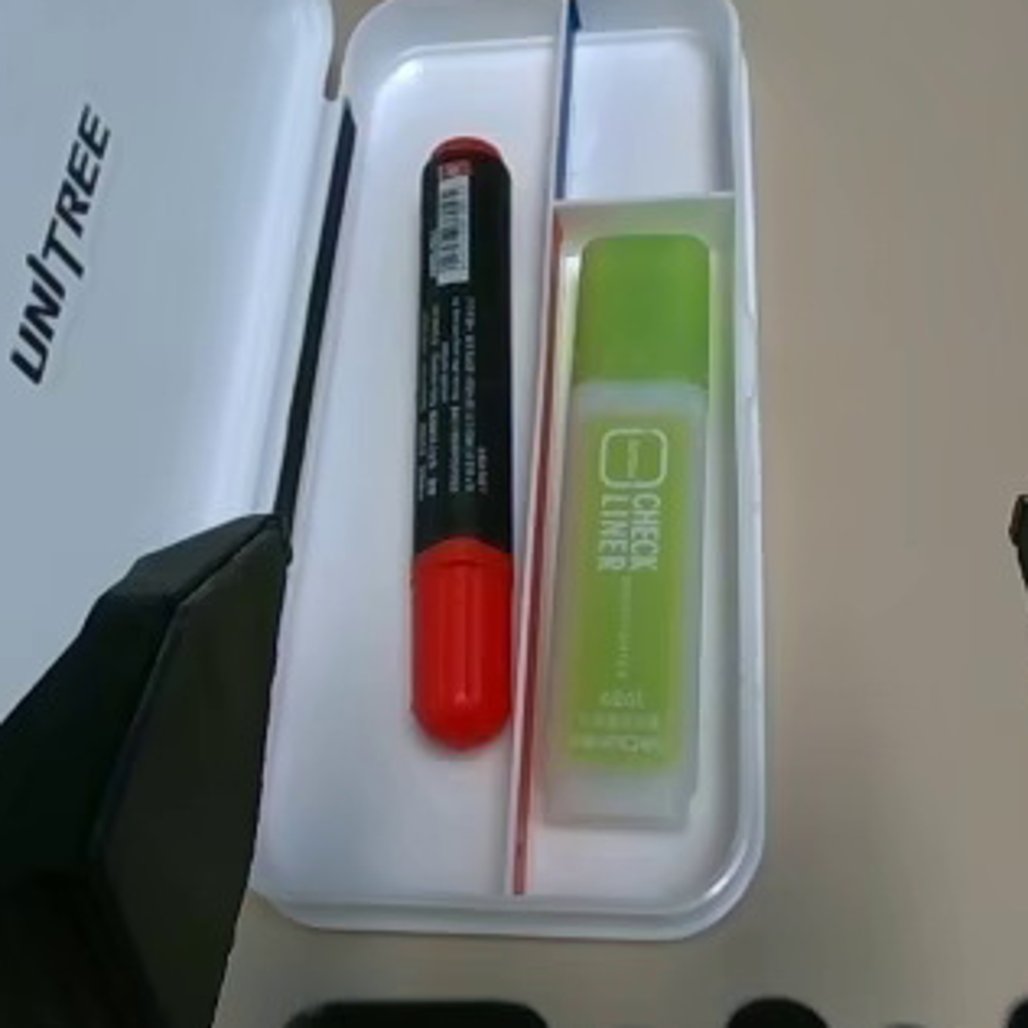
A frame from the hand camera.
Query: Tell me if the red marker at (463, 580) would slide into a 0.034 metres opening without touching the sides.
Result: Yes.
